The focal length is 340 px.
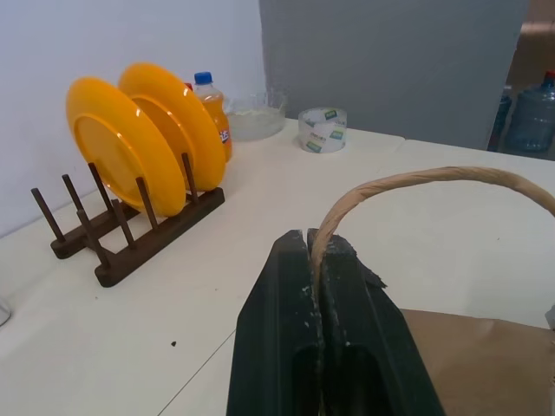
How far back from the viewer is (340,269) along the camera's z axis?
0.07 meters

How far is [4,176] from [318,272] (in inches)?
21.79

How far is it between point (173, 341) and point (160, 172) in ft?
0.56

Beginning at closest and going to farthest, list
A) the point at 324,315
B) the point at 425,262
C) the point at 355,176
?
the point at 324,315 → the point at 425,262 → the point at 355,176

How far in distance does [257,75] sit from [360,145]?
33.5cm

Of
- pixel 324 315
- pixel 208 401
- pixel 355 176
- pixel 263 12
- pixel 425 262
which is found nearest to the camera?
pixel 324 315

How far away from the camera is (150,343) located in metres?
0.32

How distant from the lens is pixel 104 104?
0.33 metres

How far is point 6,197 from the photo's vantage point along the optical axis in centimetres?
47.4

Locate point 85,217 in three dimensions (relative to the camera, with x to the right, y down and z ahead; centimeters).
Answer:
(-20.4, 0.8, 36.1)

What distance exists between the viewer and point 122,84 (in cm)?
41.0

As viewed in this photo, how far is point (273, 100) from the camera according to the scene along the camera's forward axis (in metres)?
0.75

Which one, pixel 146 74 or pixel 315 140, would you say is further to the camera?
pixel 315 140

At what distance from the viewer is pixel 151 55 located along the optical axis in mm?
578

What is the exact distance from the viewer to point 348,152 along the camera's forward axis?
60.6 cm

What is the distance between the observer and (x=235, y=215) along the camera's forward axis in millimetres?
480

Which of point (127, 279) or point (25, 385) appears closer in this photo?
point (25, 385)

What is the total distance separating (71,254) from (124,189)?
111 mm

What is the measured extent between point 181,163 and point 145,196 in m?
0.06

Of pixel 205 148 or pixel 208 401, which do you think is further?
pixel 205 148

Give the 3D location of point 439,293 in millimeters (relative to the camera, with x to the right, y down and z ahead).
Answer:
(159, 83, 336)

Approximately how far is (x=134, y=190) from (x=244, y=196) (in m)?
0.16

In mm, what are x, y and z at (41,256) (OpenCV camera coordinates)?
(-311, 61, 445)
